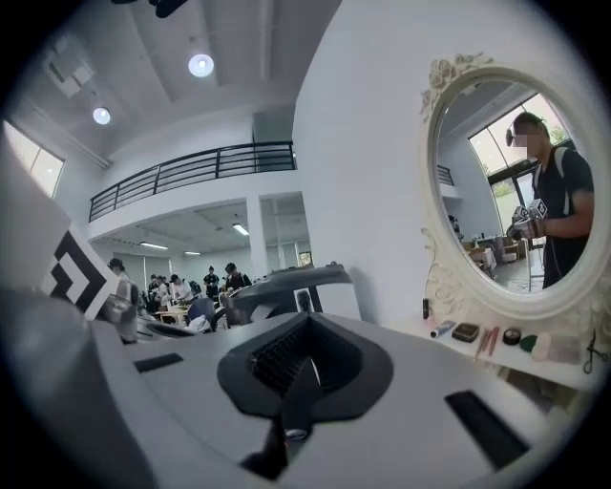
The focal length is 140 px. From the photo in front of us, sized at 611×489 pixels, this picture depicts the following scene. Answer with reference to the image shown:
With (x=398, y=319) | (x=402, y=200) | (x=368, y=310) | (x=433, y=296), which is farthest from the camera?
(x=368, y=310)

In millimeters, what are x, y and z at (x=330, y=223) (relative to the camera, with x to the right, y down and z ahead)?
(202, -183, 1356)

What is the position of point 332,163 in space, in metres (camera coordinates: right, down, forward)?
(0.186, -0.641, 1.074)

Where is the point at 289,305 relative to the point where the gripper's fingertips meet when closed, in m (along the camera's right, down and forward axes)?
(-0.085, 0.234, 0.528)

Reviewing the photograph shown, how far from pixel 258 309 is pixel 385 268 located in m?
0.634

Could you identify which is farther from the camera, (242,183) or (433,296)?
(242,183)

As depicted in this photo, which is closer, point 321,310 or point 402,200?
point 402,200

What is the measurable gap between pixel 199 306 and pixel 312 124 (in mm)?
2720

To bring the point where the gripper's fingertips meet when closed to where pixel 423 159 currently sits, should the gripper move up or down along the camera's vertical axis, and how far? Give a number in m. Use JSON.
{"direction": "up", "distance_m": 0.322}

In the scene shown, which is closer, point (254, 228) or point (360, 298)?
point (360, 298)

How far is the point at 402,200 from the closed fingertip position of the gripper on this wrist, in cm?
57.9

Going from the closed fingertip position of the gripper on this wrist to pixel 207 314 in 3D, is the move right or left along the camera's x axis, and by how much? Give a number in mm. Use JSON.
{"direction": "left", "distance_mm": 1341}

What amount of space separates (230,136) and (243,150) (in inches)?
32.07

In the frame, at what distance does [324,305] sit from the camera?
670 millimetres

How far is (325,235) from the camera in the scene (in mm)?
1581

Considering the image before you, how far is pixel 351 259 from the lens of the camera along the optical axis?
101.6 cm

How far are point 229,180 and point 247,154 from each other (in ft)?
2.452

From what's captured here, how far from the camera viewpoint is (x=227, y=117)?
8.255 ft

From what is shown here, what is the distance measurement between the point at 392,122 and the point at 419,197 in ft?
1.063

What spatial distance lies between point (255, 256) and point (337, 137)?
1.898 metres

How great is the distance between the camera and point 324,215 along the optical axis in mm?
1520

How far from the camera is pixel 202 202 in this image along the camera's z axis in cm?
209.0

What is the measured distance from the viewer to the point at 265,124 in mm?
2935

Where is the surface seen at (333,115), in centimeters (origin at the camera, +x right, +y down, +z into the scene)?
(18.0, -96.0, 86.6)

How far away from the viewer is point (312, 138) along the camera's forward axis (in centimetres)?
144.3

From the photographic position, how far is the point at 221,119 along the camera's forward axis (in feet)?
8.231

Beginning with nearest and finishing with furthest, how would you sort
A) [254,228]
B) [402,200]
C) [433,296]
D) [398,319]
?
[433,296]
[402,200]
[398,319]
[254,228]
